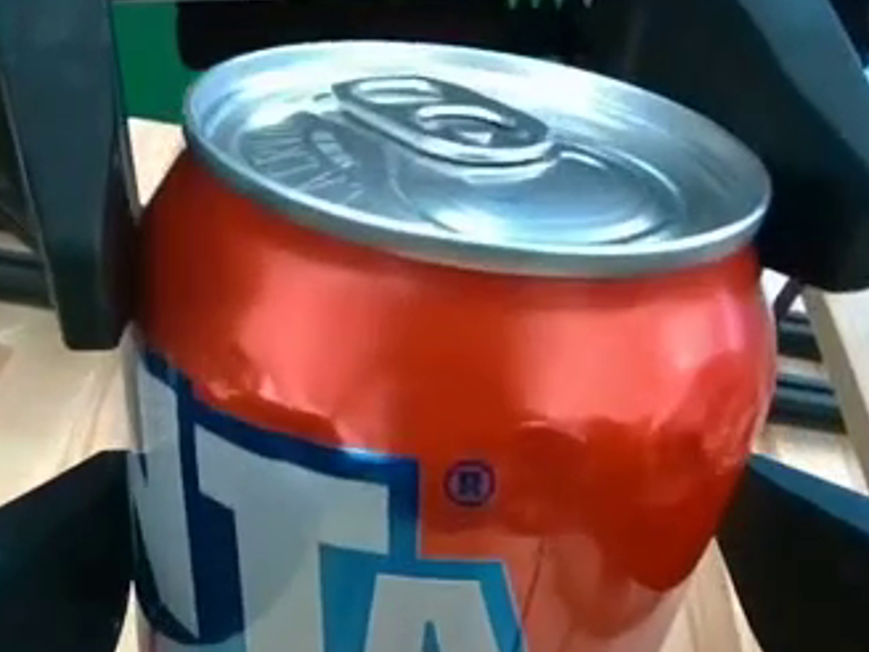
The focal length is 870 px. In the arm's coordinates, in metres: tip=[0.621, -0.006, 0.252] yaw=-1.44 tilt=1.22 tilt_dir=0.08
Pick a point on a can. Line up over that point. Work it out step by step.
Can: pixel (454, 343)
Spot straight below the gripper: (452, 495)
Gap right in the picture: about -0.010 m
Gap up in the picture: about -0.021 m (measured in the arm's xy plane; from this camera angle, the point appears above the landing spot)
Picture right, in the arm's axes = (cos(yaw), sin(yaw)) = (cos(-1.44), sin(-1.44)) = (0.130, -0.991)
Picture up, in the arm's axes = (-sin(yaw), cos(yaw)) = (0.991, 0.130)
Move = gap right * picture right + gap up * picture up = -0.010 * (0.130, -0.991) + (-0.021) * (0.991, 0.130) = (-0.022, 0.007) m
Goal = tip + move = (0.621, -0.006) + (-0.022, 0.007) = (0.599, 0.001) m
Distance to move = sqrt((-0.022)^2 + 0.007^2) = 0.023 m
Lined up already (within 0.02 m)? 0.023 >= 0.02, so no
